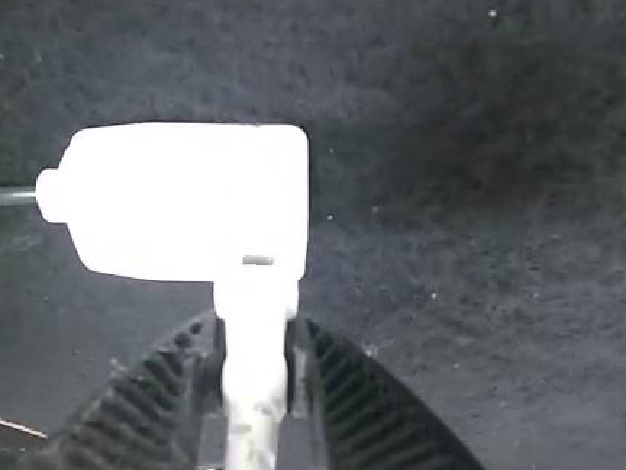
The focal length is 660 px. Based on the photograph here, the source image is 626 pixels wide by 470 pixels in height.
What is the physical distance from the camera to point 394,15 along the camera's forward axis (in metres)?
0.113

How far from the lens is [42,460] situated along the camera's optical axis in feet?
0.291

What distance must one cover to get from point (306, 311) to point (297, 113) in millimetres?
62

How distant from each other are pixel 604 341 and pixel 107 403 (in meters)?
0.130

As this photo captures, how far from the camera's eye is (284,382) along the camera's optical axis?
0.123 metres

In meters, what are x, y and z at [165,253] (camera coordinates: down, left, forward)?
(0.004, 0.029, 0.131)

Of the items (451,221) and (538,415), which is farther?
(538,415)

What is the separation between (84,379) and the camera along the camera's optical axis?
0.204 metres

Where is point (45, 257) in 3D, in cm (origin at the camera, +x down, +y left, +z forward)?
(0.6, 6.7, 16.3)

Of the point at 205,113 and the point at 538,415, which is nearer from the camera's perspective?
the point at 205,113

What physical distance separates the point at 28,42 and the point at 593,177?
0.113 metres

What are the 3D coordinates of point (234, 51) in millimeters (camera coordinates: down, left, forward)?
(-33, 14, 120)

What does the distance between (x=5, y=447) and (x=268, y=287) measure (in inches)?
6.44

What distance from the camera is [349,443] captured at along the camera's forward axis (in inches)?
3.79

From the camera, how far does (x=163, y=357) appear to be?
0.375ft

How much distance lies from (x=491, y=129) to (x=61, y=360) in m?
0.142

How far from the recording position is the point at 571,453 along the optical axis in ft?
0.714

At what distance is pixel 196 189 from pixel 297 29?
1.33 inches

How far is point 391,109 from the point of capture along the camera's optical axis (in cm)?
12.7

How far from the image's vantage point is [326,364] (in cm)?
11.7

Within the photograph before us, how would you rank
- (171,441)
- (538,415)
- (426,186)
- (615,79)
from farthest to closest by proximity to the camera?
(538,415) → (426,186) → (615,79) → (171,441)

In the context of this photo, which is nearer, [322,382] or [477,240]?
[322,382]

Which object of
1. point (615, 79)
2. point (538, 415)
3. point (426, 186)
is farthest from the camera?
point (538, 415)
